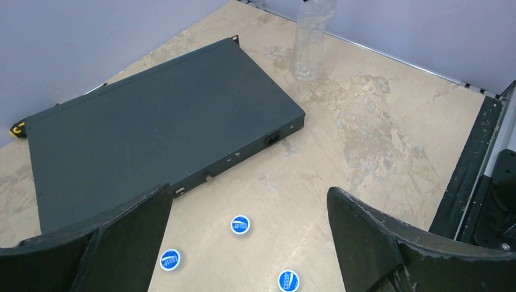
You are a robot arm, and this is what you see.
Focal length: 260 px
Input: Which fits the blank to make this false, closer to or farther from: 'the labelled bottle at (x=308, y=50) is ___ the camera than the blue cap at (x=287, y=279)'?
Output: Closer to
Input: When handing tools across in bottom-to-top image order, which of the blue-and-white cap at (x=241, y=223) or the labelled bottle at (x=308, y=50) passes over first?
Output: The blue-and-white cap
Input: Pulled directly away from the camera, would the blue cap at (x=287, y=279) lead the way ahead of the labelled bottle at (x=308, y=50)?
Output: No
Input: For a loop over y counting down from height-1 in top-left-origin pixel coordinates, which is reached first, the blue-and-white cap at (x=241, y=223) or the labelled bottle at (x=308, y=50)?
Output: The blue-and-white cap
